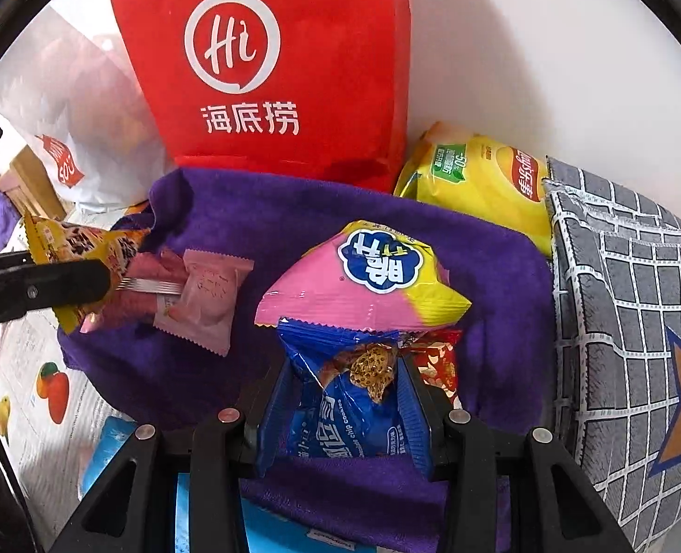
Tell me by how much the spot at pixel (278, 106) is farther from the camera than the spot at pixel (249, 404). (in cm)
9.1
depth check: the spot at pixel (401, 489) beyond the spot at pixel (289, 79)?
no
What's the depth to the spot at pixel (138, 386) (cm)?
15.5
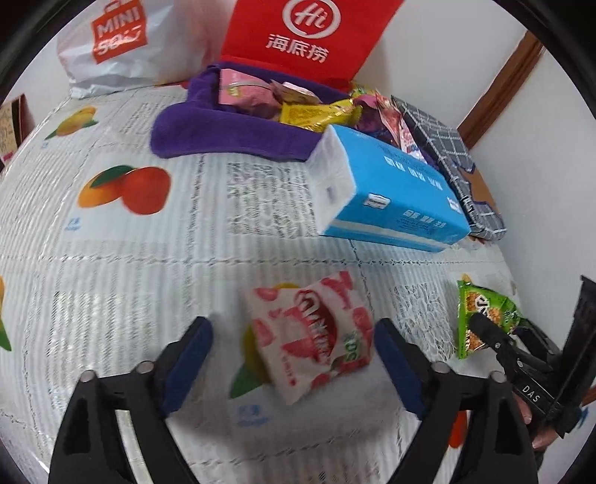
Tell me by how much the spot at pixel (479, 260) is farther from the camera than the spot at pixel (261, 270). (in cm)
13.4
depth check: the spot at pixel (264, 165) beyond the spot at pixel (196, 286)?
yes
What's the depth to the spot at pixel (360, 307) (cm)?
13.4
